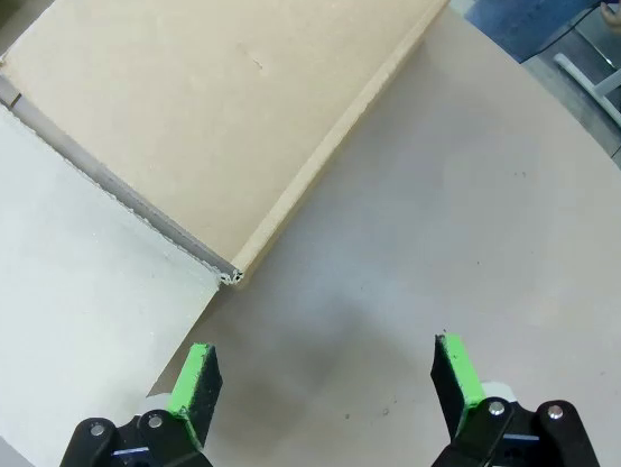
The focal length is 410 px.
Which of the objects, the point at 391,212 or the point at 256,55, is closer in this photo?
the point at 256,55

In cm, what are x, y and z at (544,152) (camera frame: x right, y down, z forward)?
(16.0, -5.6, 24.5)

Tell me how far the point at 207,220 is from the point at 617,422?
311mm

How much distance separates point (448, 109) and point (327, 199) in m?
0.101

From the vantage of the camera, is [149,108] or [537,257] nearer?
[149,108]

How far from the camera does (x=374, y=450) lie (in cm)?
21.7

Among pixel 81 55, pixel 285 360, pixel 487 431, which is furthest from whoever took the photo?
pixel 285 360

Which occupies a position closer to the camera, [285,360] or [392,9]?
[392,9]

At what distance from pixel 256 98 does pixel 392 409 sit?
0.183 metres

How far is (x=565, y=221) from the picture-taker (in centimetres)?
23.8

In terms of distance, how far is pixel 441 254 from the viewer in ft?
0.769

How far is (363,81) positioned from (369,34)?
23 millimetres

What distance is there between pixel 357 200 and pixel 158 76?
13.9 cm

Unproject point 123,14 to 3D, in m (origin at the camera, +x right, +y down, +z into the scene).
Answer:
(-0.074, -0.088, 0.136)

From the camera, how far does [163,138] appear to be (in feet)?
0.443

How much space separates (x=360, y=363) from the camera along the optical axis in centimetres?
22.4

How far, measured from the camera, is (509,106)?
0.250 metres

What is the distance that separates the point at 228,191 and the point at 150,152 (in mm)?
31

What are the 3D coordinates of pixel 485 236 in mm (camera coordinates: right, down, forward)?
(108, 2, 236)

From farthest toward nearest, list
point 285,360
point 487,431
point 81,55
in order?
1. point 285,360
2. point 81,55
3. point 487,431

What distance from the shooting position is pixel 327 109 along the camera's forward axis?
0.148 meters

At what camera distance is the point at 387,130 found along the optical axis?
0.248 m

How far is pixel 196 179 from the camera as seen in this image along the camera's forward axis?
0.136 m
